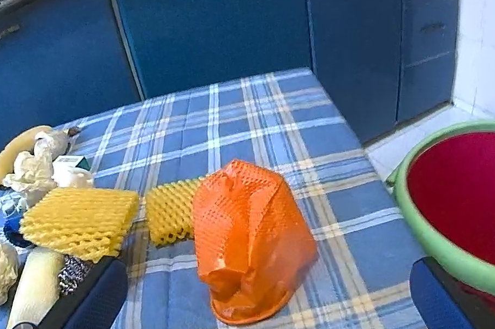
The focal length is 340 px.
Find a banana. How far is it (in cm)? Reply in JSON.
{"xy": [23, 142], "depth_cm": 41.1}
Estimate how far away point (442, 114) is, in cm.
134.8
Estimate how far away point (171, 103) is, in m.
0.47
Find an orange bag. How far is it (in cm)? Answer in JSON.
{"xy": [254, 240], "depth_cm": 20.0}
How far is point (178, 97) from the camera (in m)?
0.49
